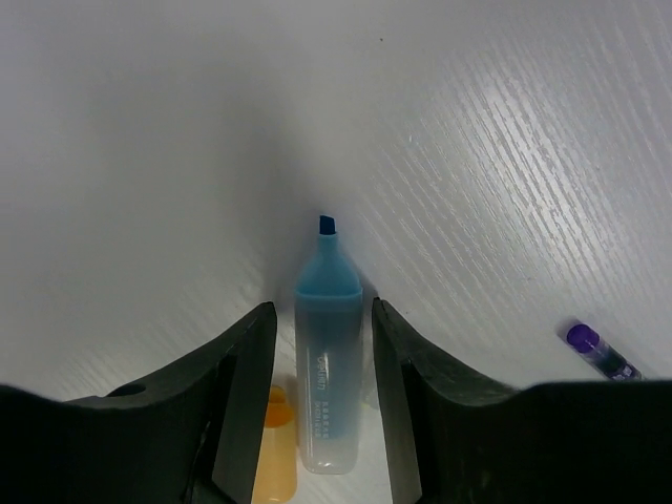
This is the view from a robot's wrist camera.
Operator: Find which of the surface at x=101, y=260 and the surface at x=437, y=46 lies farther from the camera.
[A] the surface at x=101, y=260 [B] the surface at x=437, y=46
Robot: [A] the surface at x=101, y=260
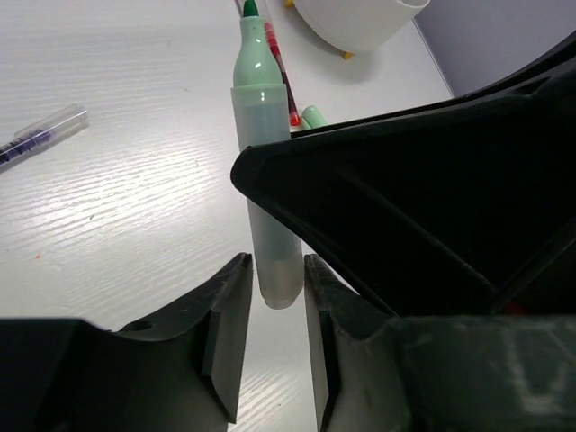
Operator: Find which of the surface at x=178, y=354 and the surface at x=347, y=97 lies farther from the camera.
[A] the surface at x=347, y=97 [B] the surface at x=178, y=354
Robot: [A] the surface at x=347, y=97
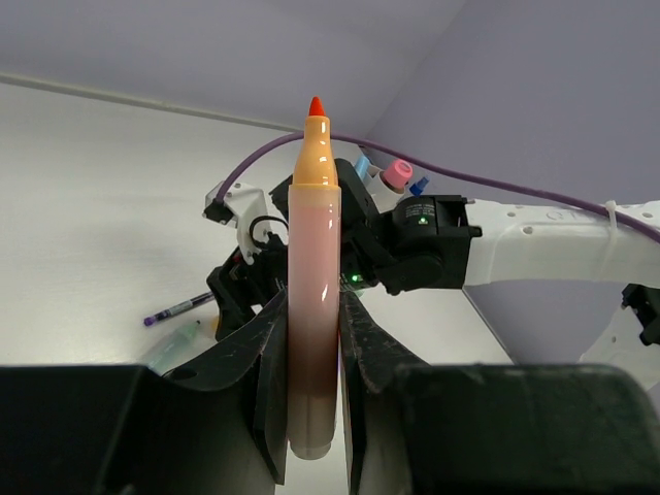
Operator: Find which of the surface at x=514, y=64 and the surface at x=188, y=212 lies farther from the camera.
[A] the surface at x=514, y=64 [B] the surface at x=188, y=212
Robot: [A] the surface at x=514, y=64
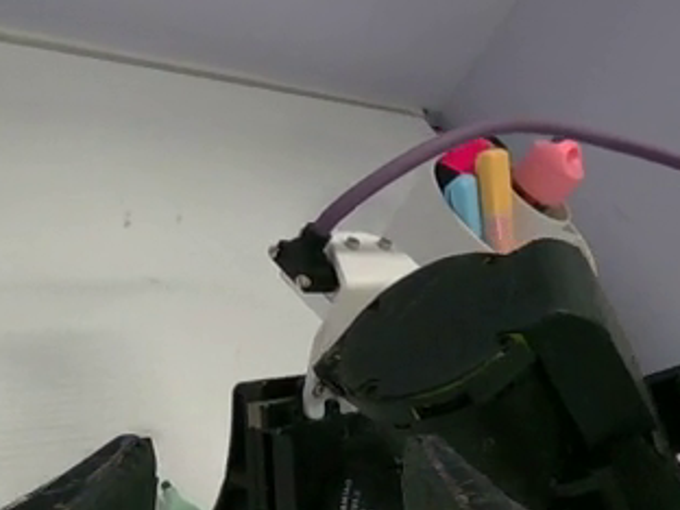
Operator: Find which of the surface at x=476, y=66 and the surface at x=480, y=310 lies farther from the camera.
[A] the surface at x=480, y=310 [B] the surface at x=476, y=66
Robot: [B] the surface at x=476, y=66
